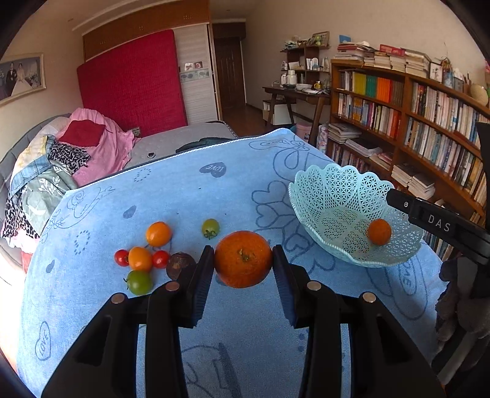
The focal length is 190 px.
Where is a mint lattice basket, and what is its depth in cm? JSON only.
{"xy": [336, 202], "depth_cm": 30.4}
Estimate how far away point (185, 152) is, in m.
0.556
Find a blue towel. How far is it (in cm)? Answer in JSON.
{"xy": [244, 350], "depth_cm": 15.3}
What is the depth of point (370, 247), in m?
0.224
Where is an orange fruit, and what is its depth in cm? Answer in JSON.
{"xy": [242, 254], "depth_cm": 10.7}
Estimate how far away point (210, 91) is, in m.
2.902
